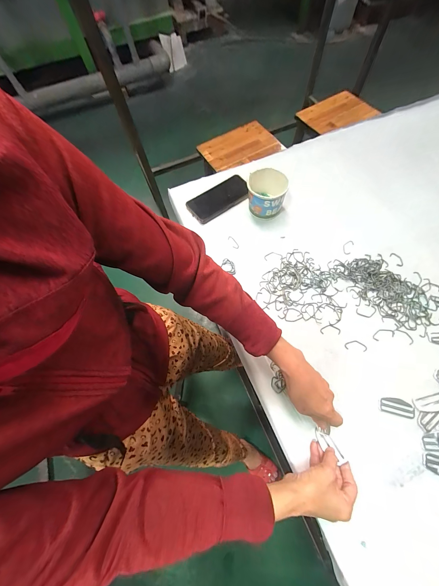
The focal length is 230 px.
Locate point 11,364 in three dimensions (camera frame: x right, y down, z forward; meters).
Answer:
(-0.140, 0.051, 0.160)

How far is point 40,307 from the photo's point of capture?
155mm

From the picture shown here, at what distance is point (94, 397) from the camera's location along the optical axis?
0.25 metres

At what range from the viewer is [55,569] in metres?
0.18

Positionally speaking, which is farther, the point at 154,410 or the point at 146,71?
the point at 146,71

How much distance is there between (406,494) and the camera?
12.21 inches

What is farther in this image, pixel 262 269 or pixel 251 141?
pixel 251 141

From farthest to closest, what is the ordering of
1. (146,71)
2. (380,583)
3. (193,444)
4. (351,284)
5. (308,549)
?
(146,71)
(308,549)
(193,444)
(351,284)
(380,583)

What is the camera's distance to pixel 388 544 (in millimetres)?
285

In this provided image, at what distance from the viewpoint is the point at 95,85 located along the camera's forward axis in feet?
6.42

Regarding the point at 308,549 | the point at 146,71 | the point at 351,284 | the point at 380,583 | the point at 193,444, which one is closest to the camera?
the point at 380,583

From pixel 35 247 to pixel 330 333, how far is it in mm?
456

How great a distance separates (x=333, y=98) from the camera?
1.02m

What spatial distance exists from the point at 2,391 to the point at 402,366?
55.9 centimetres

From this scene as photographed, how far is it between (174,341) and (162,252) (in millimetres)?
300

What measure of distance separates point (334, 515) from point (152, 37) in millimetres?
3042

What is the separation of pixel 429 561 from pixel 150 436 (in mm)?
475

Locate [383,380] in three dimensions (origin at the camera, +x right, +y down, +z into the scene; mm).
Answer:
(306, 166, 389)

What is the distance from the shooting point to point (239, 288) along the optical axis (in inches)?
13.63

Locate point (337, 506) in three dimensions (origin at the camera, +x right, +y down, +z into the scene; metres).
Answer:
(0.153, 0.278, 0.261)

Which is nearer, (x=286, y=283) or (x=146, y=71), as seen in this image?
(x=286, y=283)

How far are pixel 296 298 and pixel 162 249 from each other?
1.017 ft

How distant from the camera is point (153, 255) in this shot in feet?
0.89
